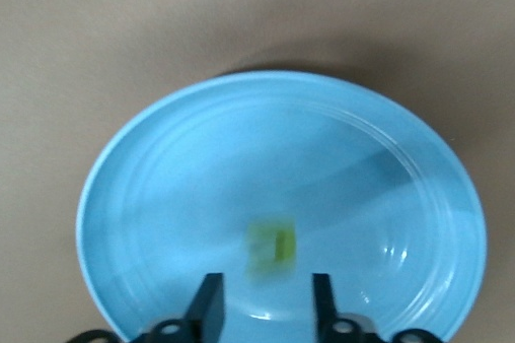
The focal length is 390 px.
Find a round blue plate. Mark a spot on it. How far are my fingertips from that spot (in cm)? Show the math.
Where the fingertips would meet: at (266, 295), depth ≈ 16.4 cm
Round blue plate: at (167, 153), depth ≈ 18.9 cm
Ahead = object depth - fingertip depth = 18.9 - 16.4 = 2.5 cm
Right of the fingertips ≈ -4.9 cm
Down from the fingertips ≈ -5.9 cm
Straight-line distance = √(ahead² + right² + down²) = √(2.5² + (-4.9)² + (-5.9)²) = 8.1 cm
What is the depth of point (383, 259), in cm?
20.8
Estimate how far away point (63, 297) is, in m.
0.236
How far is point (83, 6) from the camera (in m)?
0.170
